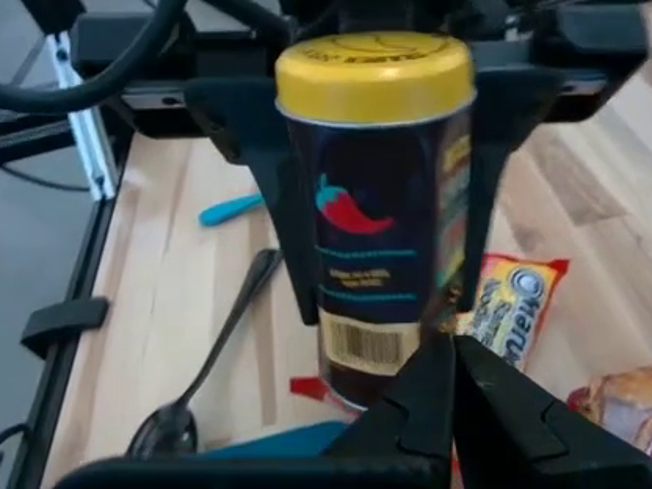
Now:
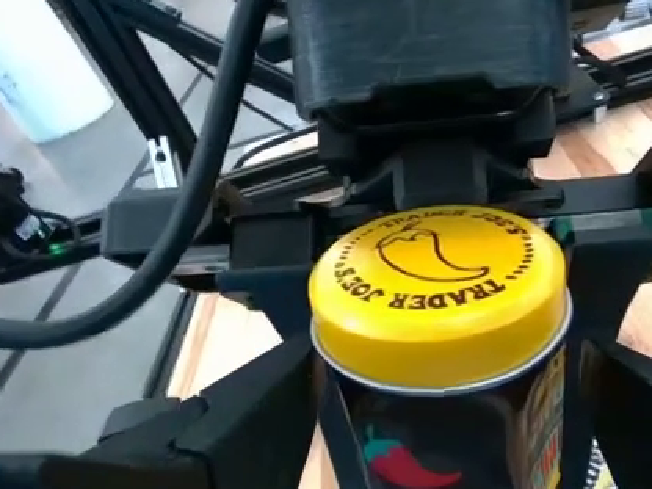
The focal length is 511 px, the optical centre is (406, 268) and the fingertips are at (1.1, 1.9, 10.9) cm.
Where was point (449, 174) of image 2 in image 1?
[384, 12]
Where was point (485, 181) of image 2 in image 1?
[412, 21]
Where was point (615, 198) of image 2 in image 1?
[513, 57]
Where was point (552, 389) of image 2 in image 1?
[459, 171]
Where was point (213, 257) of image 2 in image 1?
[167, 89]
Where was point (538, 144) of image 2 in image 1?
out of view
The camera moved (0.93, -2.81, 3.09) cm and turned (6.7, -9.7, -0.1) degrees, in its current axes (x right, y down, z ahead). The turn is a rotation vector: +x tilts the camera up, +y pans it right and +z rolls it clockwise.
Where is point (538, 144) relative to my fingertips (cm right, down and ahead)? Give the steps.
In image 1: out of view, so can't triangulate
Depth ≈ 12.7 cm
Right of the camera = (x − centre x) × depth / focal length = (538 − 406) × 12.7 / 511 = 3.3 cm
Down from the camera = (y − centre y) × depth / focal length = (144 − 268) × 12.7 / 511 = -3.1 cm
Offset = (right, down, depth) − fingertips = (3.3, -3.1, 12.7) − (1.1, 1.9, 10.9) = (2.2, -5.0, 1.8) cm
Between the fingers? no
